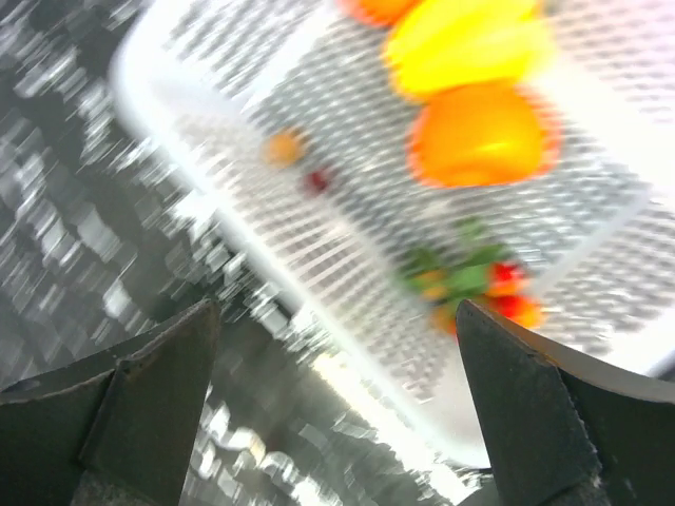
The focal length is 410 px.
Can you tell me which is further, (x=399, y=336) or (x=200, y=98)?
(x=200, y=98)

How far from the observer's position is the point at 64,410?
0.218 feet

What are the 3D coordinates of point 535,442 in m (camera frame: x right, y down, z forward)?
(0.043, 0.041, 0.091)

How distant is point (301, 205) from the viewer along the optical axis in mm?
316

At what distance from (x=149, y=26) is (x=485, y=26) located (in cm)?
21.0

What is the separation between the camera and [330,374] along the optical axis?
14.32 inches

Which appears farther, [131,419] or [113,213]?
[113,213]

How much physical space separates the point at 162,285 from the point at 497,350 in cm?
35.2

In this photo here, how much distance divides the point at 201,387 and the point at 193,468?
0.334 m

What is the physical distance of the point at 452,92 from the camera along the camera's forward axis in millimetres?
266

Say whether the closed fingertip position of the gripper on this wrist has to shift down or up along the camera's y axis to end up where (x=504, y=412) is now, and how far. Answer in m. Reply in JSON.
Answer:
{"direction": "down", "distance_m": 0.021}

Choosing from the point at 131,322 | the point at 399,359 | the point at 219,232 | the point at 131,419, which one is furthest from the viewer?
the point at 131,322

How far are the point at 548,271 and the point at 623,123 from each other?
0.117 m

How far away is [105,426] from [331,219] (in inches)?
10.48

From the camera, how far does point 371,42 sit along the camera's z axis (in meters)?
0.326

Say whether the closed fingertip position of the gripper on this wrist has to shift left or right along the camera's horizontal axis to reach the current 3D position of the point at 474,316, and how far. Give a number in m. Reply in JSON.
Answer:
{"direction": "right", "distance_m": 0.044}

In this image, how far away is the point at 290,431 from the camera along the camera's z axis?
0.377m

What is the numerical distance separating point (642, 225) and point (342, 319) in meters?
0.227

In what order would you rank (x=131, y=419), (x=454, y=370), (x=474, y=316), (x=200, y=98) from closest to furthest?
(x=131, y=419) → (x=474, y=316) → (x=454, y=370) → (x=200, y=98)

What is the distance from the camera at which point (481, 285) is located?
296mm

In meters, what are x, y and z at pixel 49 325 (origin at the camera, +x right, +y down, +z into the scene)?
(-0.306, 0.071, 0.428)

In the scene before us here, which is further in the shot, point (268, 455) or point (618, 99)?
point (268, 455)

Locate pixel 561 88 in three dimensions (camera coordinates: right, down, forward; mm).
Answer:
(160, -124, 298)

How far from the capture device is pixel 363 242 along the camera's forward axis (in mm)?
341

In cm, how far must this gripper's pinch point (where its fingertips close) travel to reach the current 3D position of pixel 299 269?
11.2

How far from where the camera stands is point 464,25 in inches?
9.88

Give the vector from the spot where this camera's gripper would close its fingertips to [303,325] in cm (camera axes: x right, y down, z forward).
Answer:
(-3.2, 4.0, 21.6)
